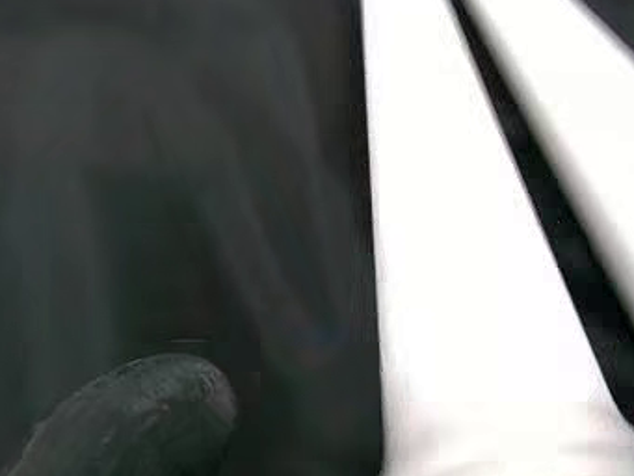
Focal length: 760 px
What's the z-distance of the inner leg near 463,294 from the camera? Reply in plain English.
The photo places the inner leg near 463,294 at a depth of 125 millimetres.
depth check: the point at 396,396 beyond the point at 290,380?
no
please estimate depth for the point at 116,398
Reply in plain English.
The photo places the point at 116,398 at a depth of 78 millimetres.
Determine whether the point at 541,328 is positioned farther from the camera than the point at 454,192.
no
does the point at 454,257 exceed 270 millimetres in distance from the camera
no
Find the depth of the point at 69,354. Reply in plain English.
The point at 69,354 appears at a camera distance of 173 millimetres.
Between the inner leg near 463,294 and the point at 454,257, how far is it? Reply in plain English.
A string stretched from the point at 454,257 to the inner leg near 463,294 would measure 11 millimetres.
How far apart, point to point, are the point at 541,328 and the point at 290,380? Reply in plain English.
The point at 541,328 and the point at 290,380 are 60 millimetres apart.
